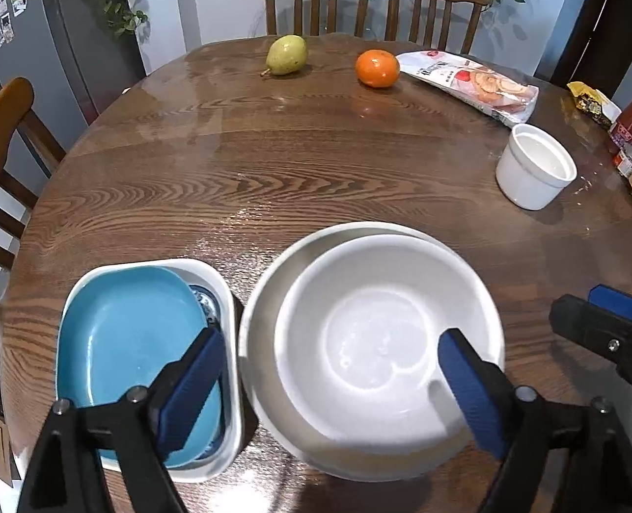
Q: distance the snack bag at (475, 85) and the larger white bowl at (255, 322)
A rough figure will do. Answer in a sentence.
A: The snack bag at (475, 85) and the larger white bowl at (255, 322) sit about 0.41 m from each other.
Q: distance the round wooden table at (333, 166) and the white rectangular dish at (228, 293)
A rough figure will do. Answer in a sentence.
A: The round wooden table at (333, 166) and the white rectangular dish at (228, 293) sit about 0.16 m from each other.
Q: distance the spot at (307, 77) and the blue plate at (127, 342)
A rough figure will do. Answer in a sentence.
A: The spot at (307, 77) and the blue plate at (127, 342) sit about 0.39 m from each other.
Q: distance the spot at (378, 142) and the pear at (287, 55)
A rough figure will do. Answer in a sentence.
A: The spot at (378, 142) and the pear at (287, 55) sit about 0.19 m from each other.
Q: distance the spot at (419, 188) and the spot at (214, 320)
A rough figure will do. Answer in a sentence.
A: The spot at (419, 188) and the spot at (214, 320) sit about 0.21 m from each other.
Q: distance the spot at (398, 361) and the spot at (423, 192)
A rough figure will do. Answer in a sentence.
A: The spot at (398, 361) and the spot at (423, 192) sit about 0.17 m from each other.
